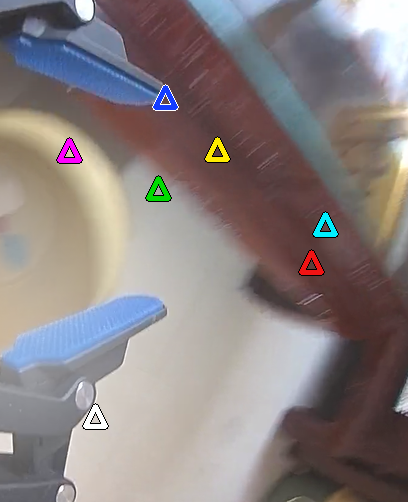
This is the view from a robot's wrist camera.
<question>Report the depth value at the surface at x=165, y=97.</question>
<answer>Approximately 35.1 cm.</answer>
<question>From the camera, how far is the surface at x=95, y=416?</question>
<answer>Approximately 76.9 cm.</answer>
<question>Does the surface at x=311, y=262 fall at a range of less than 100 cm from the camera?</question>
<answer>Yes.</answer>
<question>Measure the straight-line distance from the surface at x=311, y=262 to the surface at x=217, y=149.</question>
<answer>Approximately 25.1 cm.</answer>
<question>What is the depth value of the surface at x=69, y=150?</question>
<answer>Approximately 41.0 cm.</answer>
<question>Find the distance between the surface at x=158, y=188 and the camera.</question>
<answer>Approximately 78.1 cm.</answer>
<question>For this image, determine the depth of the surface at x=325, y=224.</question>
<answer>Approximately 44.3 cm.</answer>
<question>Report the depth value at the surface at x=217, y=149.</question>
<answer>Approximately 39.7 cm.</answer>
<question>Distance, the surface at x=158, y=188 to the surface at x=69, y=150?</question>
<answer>Approximately 37.8 cm.</answer>
